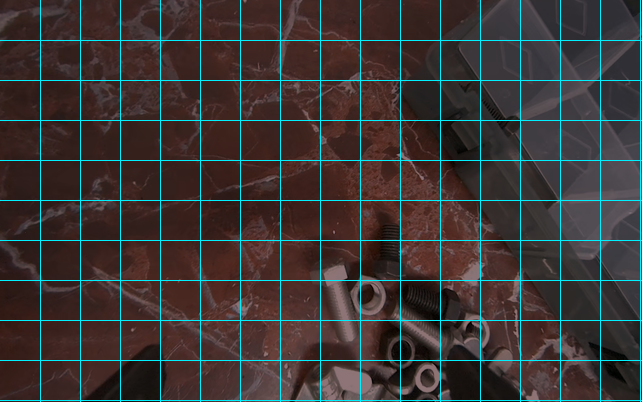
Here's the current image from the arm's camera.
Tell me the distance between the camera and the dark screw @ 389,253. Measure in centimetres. 19.2
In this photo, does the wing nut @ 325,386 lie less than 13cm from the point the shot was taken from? no
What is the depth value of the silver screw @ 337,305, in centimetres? 17.9
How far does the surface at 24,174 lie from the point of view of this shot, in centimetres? 16.0
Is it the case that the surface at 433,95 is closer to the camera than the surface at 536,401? yes
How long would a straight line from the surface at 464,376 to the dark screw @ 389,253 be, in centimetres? 10.7
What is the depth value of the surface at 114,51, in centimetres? 17.7
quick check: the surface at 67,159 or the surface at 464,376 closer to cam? surface at 464,376
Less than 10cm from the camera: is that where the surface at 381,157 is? no
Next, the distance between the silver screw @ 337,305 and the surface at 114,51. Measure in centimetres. 21.2
